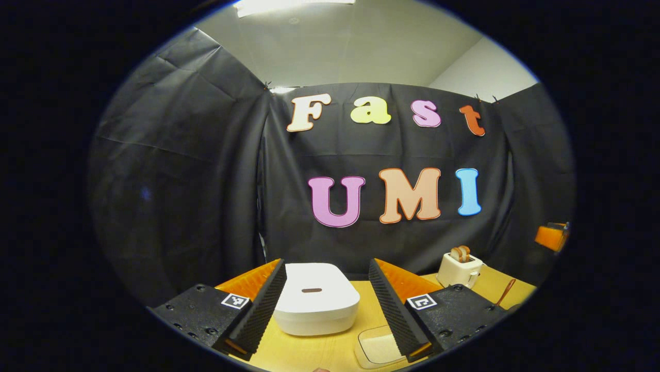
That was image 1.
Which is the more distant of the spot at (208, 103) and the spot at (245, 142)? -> spot at (245, 142)
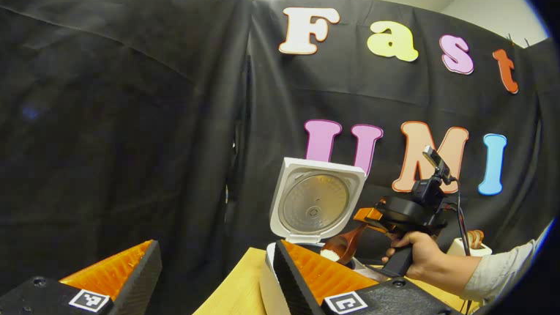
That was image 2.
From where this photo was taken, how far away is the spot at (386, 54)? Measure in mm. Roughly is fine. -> 839
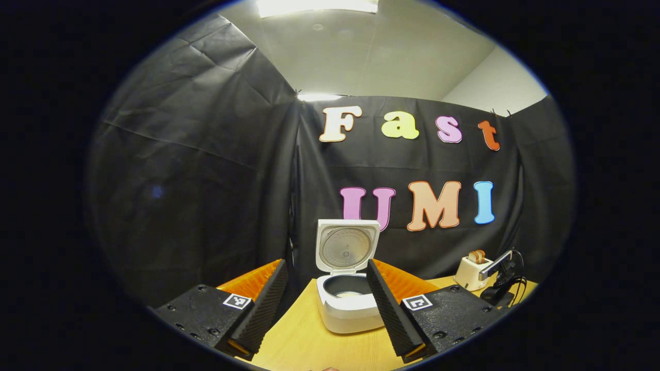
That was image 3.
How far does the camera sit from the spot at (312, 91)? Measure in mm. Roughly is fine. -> 2006
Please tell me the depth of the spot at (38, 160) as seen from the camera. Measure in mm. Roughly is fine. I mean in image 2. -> 200
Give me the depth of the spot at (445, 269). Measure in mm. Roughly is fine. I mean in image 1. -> 480
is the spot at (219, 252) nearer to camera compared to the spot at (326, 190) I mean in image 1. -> Yes
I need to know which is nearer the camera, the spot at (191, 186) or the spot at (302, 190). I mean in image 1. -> spot at (191, 186)
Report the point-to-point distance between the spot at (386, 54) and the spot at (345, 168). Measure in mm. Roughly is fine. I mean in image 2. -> 638
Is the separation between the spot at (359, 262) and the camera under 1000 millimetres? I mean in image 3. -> Yes
